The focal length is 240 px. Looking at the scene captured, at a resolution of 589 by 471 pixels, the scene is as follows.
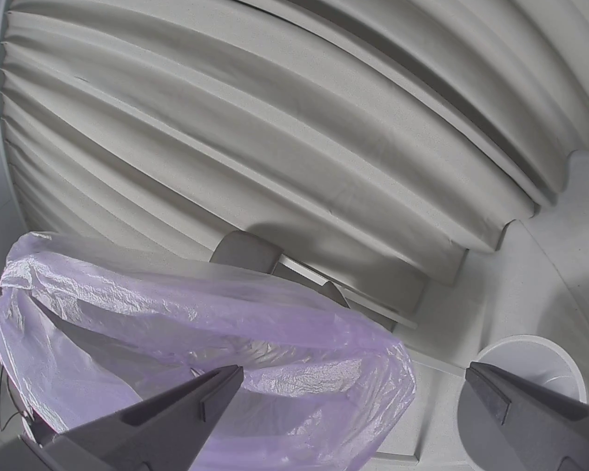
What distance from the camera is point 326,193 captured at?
2.347 ft

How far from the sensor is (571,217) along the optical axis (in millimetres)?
367

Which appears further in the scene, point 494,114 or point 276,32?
point 276,32

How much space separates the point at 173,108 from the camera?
70.2 cm

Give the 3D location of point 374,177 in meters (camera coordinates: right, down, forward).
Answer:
(0.225, -0.171, 0.658)

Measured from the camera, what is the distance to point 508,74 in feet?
1.245

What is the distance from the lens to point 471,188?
57.2 cm

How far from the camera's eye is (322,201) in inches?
28.12

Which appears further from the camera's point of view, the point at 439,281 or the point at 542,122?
the point at 439,281

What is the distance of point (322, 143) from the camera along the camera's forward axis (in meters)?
0.633

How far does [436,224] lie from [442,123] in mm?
350

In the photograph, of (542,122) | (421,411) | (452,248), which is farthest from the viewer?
(452,248)

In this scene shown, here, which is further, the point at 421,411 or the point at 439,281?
the point at 439,281

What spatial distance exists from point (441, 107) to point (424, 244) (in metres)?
0.455

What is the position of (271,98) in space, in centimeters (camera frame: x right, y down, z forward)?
(-6.9, -34.7, 57.9)

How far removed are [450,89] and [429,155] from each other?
0.187m

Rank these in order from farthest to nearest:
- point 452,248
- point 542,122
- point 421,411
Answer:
1. point 452,248
2. point 421,411
3. point 542,122

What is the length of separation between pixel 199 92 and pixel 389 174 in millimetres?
643

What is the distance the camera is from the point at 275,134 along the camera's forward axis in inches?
28.17

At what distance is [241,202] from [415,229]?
60.7cm

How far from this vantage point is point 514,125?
40.2cm

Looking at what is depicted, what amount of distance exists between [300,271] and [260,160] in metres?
0.376

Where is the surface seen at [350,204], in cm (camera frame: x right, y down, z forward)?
(16.8, -9.7, 71.8)
